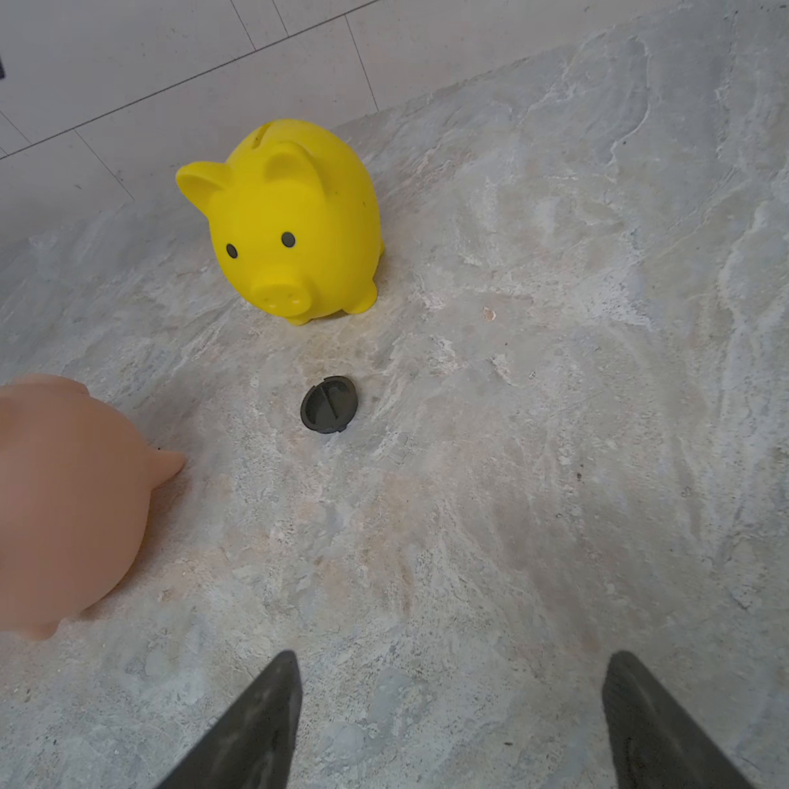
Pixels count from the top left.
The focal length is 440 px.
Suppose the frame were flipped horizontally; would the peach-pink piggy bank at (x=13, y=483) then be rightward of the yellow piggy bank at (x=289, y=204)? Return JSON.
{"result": "yes"}
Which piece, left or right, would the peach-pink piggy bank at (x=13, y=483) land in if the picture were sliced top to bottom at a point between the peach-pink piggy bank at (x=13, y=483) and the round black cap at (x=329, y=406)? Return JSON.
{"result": "left"}
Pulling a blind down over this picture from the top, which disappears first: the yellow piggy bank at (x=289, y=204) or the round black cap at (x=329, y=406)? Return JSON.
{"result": "the yellow piggy bank"}
